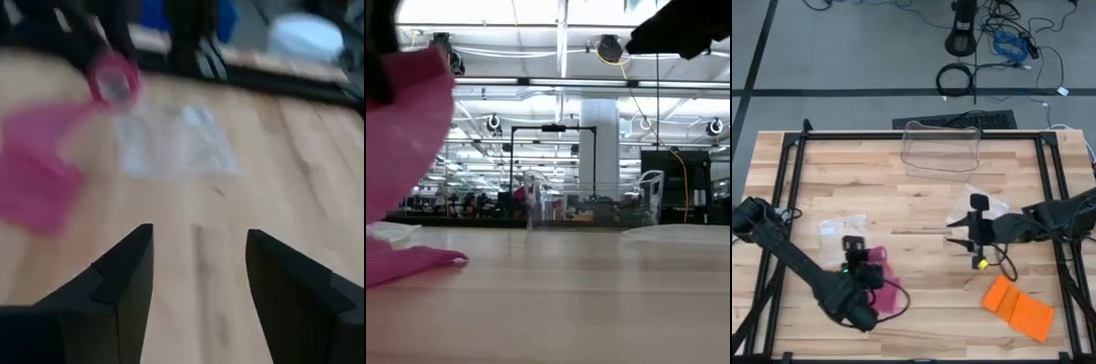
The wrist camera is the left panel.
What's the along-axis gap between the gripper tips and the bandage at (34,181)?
243 millimetres.
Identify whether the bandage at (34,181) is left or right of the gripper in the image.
Left.
